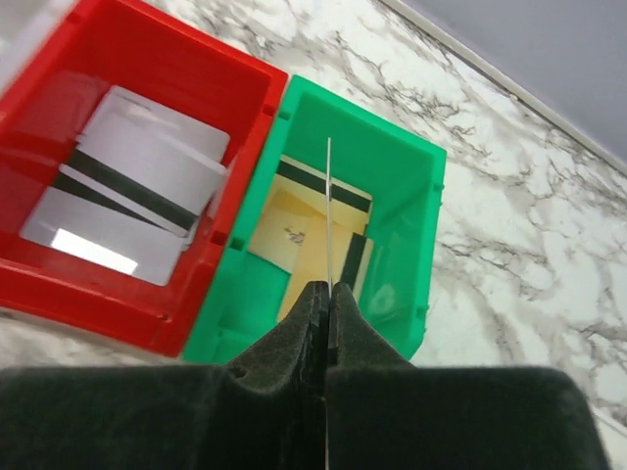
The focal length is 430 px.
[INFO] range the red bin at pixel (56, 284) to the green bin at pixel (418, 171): 23.1 cm
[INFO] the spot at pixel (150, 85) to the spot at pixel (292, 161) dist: 11.1 cm
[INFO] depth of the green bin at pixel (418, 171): 30.4 cm
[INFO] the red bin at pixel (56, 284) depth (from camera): 21.7 cm
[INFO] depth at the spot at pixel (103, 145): 28.9 cm
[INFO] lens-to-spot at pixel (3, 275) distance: 21.4 cm
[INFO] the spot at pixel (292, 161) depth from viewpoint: 33.5 cm
